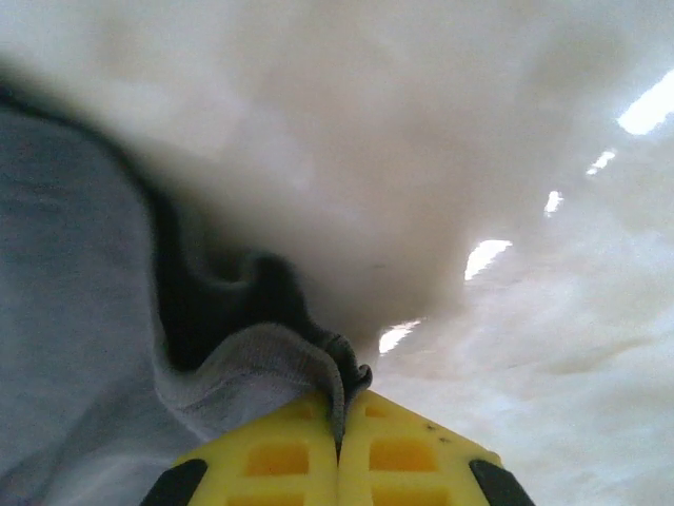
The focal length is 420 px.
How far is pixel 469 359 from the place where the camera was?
9.8 centimetres

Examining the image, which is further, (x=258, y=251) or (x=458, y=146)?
(x=258, y=251)

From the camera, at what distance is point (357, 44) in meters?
0.07

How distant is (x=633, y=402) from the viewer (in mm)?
96

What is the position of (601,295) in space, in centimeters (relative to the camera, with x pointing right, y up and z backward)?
(5.3, -0.8, -8.2)

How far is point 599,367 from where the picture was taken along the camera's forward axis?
9.2 cm

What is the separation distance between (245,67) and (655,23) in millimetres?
63

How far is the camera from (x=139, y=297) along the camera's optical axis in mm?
103

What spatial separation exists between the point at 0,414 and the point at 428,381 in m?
0.14

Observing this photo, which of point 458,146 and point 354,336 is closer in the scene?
point 458,146

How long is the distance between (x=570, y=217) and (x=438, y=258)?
0.03m

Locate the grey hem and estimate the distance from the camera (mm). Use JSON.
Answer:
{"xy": [279, 358], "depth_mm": 90}

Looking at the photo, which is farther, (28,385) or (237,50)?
(28,385)

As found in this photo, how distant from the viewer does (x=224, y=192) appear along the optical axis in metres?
0.09

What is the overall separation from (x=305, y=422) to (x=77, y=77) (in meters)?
0.08

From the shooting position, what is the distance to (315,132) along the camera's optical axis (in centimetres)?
7.6

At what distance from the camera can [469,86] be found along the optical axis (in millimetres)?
67

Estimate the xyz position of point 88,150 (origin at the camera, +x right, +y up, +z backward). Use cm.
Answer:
(-5.2, 2.2, -8.6)
